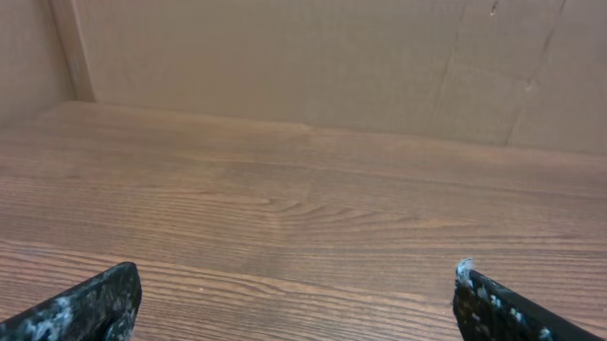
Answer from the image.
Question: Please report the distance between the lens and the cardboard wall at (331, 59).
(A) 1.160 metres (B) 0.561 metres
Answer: (B)

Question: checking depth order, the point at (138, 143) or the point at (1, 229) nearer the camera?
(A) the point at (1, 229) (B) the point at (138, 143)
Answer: (A)

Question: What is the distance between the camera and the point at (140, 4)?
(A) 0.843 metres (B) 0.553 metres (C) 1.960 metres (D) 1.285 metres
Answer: (B)

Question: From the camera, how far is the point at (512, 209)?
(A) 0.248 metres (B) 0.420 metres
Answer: (B)

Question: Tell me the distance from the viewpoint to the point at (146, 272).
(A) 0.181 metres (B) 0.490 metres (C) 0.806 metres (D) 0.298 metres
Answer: (D)

